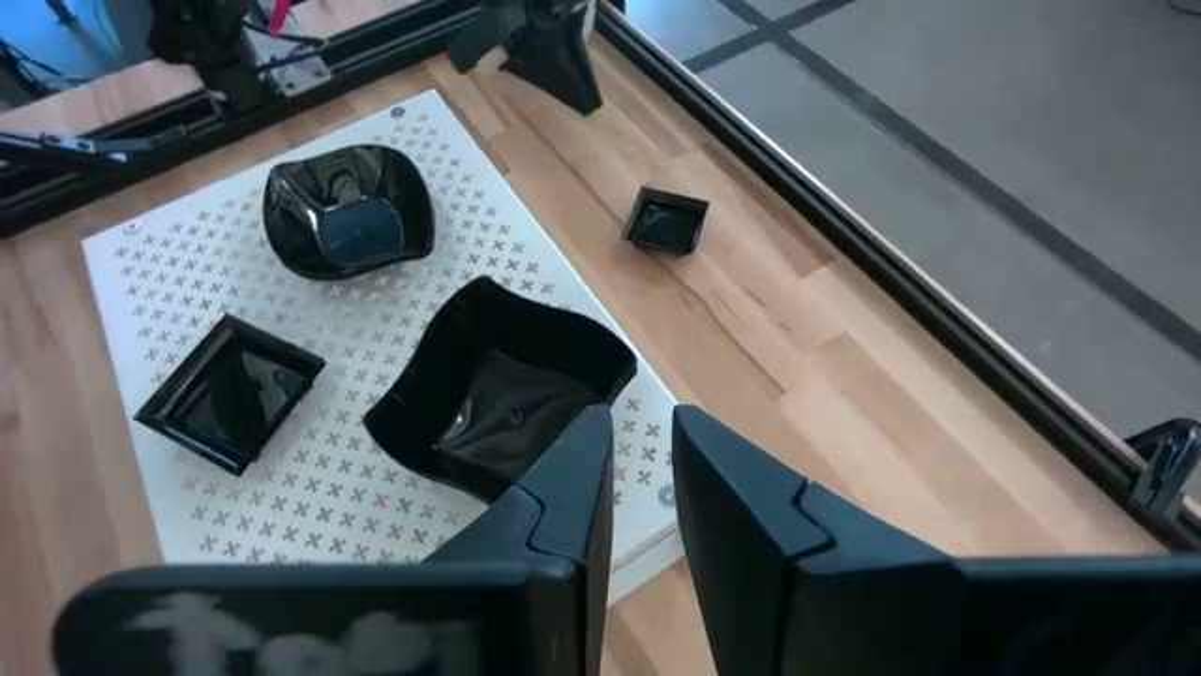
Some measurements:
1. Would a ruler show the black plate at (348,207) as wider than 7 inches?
no
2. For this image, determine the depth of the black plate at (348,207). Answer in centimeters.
Around 32.1 centimeters.
